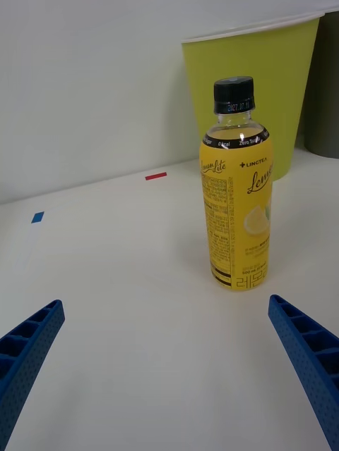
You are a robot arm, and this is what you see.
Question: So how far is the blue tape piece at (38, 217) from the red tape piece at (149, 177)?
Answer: 235 mm

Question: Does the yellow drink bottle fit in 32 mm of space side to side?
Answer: No

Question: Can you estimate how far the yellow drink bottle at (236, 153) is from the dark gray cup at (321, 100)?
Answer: 384 mm

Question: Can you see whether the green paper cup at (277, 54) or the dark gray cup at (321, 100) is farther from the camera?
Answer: The dark gray cup

